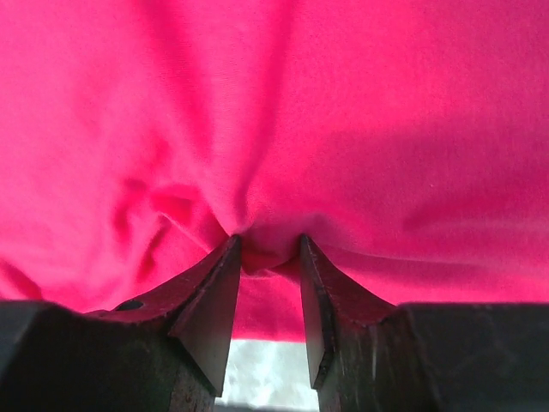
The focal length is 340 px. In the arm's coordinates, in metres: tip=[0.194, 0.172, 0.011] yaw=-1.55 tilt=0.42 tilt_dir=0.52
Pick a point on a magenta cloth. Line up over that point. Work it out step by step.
Magenta cloth: pixel (378, 128)
Where the gripper would land: (269, 246)
Gap right in the image: about 0.040 m
Gap up in the image: about 0.054 m
Image right, in the arm's axes = (cos(yaw), sin(yaw)) = (cos(-1.55), sin(-1.55)) = (0.021, -1.000)
Image up, in the arm's axes = (-sin(yaw), cos(yaw)) = (1.000, 0.021)
Move = gap right * image right + gap up * image up = 0.040 * (0.021, -1.000) + 0.054 * (1.000, 0.021) = (0.055, -0.039) m
Goal = tip + move = (0.194, 0.172) + (0.055, -0.039) = (0.249, 0.133) m
Length of the move = sqrt(0.055^2 + (-0.039)^2) = 0.067 m
Lined up before the move (within 0.02 m)? 0.067 >= 0.02, so no
